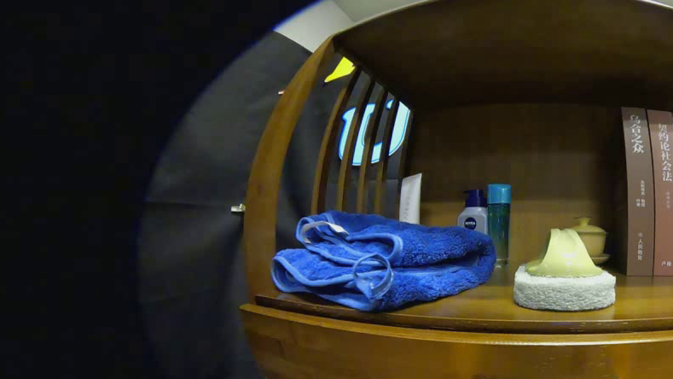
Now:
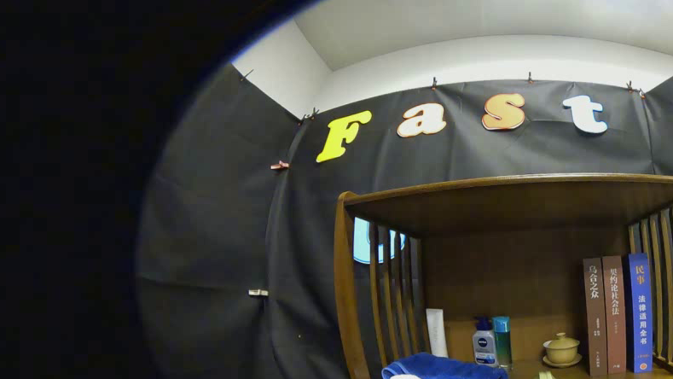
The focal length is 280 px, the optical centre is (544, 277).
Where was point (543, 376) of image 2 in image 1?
[557, 230]
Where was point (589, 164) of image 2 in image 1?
hidden
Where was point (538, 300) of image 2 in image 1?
[554, 180]
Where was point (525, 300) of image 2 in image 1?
[537, 179]
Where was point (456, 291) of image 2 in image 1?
[447, 166]
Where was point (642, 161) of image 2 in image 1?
out of view
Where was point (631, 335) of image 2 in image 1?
out of view
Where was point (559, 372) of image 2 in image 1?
hidden
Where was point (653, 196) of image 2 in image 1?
out of view
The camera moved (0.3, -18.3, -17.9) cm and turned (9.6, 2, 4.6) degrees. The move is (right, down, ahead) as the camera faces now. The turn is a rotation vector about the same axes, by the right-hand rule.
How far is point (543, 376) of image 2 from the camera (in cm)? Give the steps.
Match in image 1: (557, 230)
Lens distortion: too large to triangulate
Depth ~ 41.2 cm
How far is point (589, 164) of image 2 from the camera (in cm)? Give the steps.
Match in image 1: hidden, so can't triangulate
Depth ~ 107.6 cm
